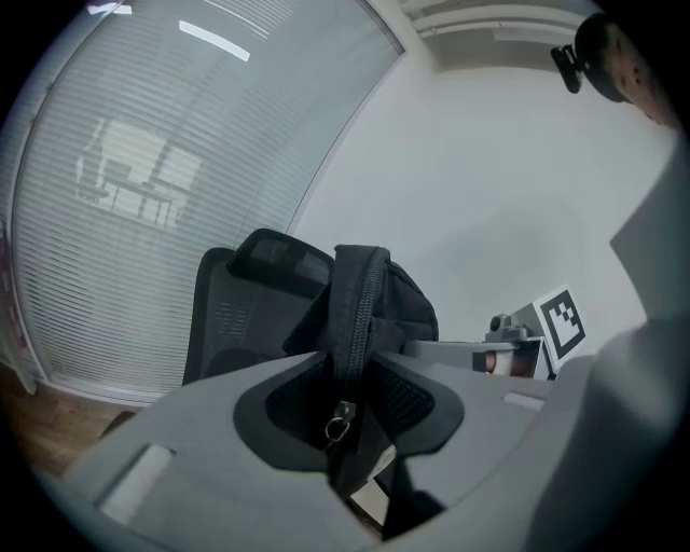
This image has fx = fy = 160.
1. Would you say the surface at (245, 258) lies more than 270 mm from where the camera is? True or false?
True.
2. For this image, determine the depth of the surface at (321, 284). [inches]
22.1 in.
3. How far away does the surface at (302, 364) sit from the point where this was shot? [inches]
3.3 in.
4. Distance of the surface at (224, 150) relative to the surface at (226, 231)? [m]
0.258 m.
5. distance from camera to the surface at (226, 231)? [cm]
46.0 cm.
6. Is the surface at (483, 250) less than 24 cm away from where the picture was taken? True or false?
False.
